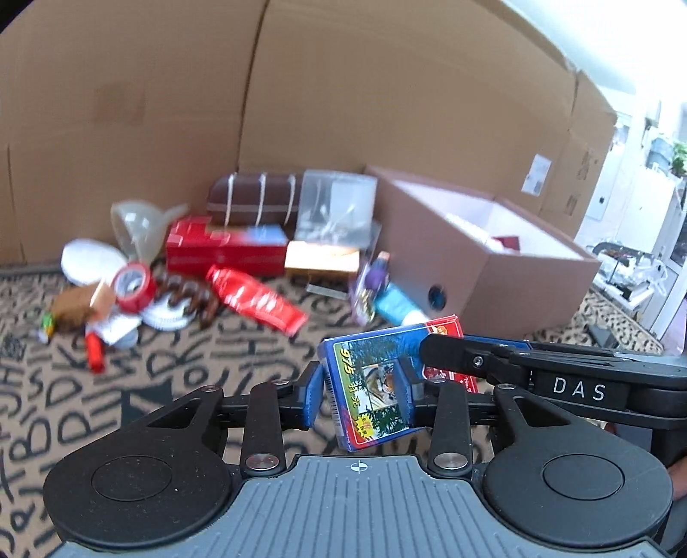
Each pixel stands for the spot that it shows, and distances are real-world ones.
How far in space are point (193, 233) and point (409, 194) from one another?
25.0 centimetres

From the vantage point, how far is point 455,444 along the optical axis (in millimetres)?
67

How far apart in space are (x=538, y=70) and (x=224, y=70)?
563 millimetres

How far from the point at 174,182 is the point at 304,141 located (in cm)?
17.8

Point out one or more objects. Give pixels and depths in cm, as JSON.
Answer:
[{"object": "open brown cardboard box", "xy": [485, 258], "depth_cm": 25.6}, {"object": "letter-patterned tabletop", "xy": [129, 386], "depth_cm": 19.9}]

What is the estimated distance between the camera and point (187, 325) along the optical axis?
0.272m

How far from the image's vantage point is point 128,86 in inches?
9.52

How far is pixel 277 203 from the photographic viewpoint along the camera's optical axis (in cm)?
37.8

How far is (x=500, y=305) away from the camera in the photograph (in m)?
0.305

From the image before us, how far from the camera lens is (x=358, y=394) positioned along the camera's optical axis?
0.486 ft

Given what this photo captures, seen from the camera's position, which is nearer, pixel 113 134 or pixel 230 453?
pixel 230 453

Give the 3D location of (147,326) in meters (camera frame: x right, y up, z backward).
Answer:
(-0.198, -0.033, -0.257)

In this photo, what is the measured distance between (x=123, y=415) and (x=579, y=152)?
98.1 cm

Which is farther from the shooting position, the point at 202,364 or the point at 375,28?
the point at 375,28

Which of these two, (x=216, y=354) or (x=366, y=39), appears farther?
(x=366, y=39)

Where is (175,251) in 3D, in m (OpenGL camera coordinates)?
(-0.191, 0.042, -0.300)

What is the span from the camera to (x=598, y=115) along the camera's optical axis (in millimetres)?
587

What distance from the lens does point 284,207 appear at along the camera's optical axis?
0.386 m
